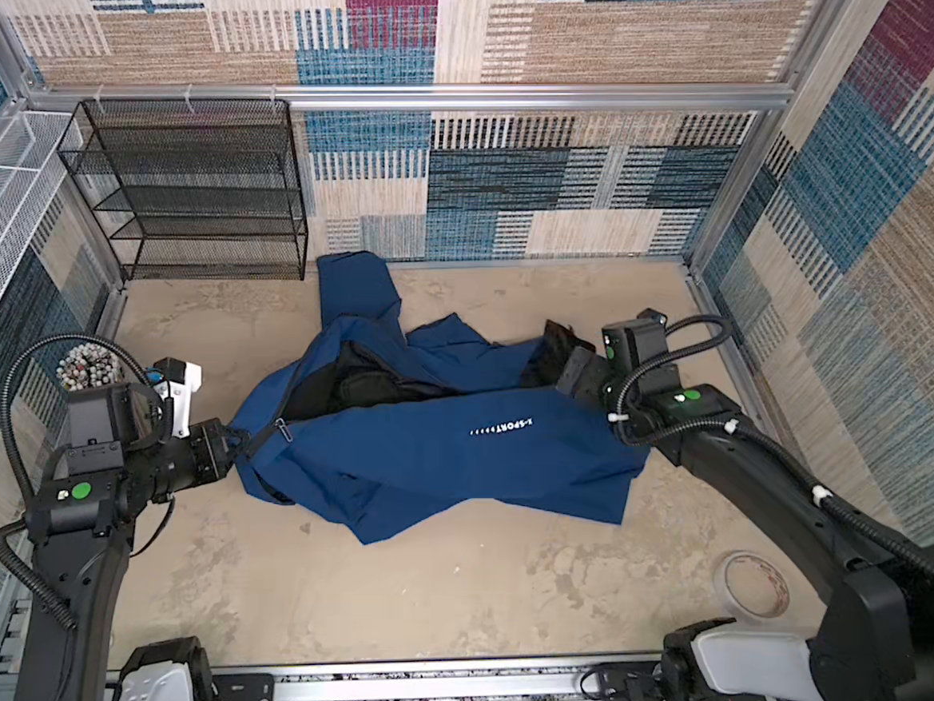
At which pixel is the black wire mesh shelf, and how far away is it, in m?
(180, 189), 1.119 m
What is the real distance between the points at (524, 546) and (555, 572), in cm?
5.3
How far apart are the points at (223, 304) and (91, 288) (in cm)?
25.9
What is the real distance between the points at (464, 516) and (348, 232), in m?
0.589
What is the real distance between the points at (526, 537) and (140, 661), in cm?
52.7
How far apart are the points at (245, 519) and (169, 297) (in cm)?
49.6
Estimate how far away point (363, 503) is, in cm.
86.9
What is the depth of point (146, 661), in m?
0.655
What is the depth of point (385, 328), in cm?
108.2
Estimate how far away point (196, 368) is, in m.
0.706
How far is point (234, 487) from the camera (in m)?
0.818
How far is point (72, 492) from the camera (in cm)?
51.5
